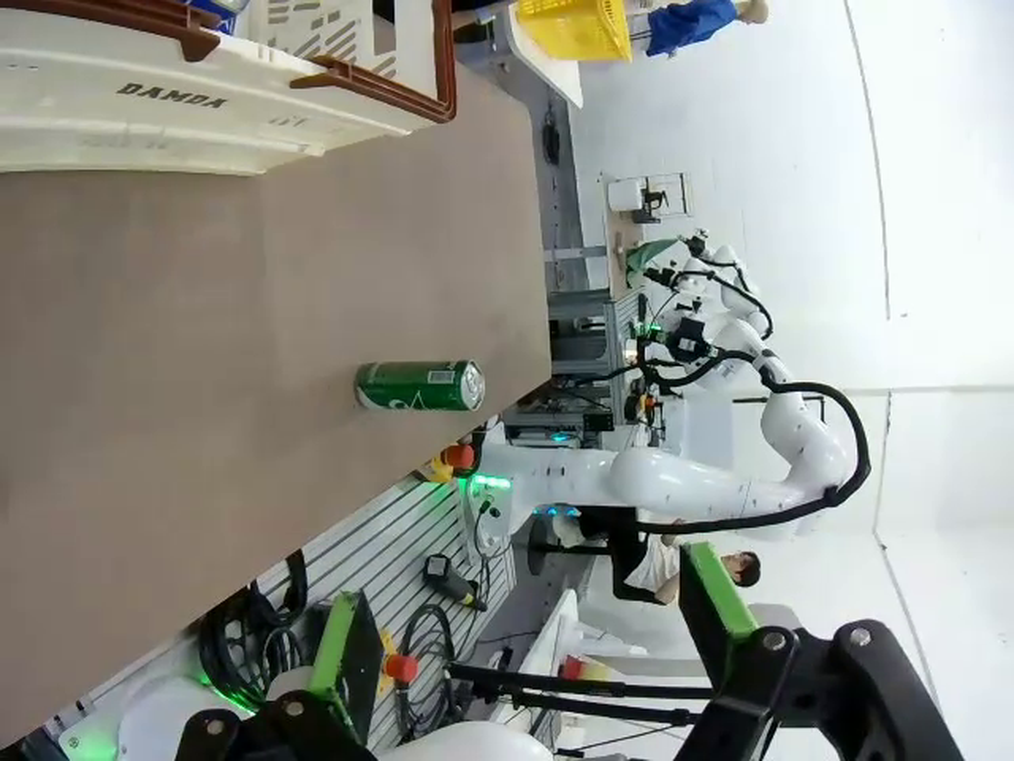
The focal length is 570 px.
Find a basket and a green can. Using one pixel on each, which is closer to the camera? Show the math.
Basket: at (575, 30), depth ~ 110.9 cm
Green can: at (385, 384), depth ~ 59.6 cm
Depths: 59.6 < 110.9
Closer to the camera: green can
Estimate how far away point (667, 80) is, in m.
3.859
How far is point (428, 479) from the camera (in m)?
0.997
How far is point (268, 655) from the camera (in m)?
0.573
